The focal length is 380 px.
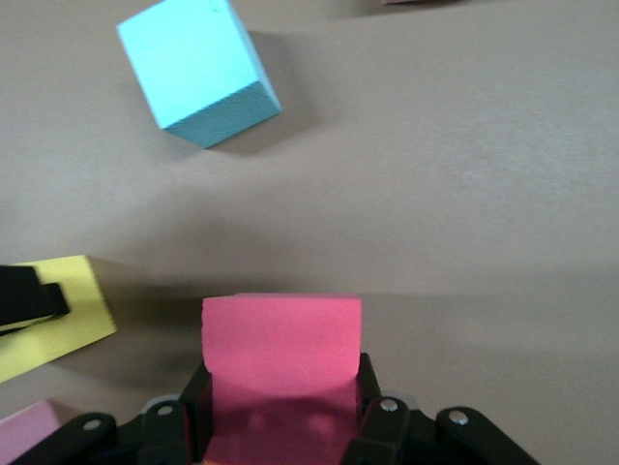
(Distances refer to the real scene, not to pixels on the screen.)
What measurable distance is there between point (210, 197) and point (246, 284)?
64 millimetres

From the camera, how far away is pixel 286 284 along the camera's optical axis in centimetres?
25.0

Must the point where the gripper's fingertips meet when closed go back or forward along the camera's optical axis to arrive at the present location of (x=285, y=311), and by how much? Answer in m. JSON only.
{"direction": "back", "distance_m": 0.028}

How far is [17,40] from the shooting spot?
0.270m

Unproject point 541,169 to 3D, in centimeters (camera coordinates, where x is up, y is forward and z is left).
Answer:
(4.0, 22.9, -14.1)

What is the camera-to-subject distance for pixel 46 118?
26.9 cm

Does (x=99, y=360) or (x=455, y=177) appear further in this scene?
(x=99, y=360)

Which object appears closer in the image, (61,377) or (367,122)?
(367,122)

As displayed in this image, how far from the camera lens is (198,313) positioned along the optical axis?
258 mm

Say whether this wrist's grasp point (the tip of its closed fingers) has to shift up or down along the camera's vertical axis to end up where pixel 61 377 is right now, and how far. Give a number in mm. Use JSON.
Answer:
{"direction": "down", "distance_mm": 45}

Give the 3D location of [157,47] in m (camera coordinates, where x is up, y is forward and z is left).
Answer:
(0.098, 0.195, 0.081)

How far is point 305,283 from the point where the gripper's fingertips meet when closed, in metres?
0.089

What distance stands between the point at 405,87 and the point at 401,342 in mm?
163

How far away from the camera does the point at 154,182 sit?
10.23 inches

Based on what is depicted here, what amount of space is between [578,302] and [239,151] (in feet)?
0.773

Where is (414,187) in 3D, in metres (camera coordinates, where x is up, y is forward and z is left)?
(0.030, 0.238, -0.065)

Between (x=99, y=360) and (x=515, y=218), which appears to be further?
(x=99, y=360)

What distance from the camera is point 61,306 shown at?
21.7 centimetres

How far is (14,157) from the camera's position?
0.894 ft

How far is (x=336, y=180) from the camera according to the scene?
244 millimetres

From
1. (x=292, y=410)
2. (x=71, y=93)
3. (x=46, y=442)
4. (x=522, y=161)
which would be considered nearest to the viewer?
(x=46, y=442)

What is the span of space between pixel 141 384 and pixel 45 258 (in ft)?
0.380

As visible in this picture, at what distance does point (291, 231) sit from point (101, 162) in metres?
0.146

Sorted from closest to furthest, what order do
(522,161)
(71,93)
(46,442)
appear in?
1. (46,442)
2. (522,161)
3. (71,93)

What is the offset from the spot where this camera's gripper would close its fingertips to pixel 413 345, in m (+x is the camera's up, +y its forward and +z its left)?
(-0.012, 0.077, -0.076)

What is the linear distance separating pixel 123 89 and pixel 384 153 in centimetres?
18.7

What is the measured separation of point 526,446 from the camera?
0.233 meters
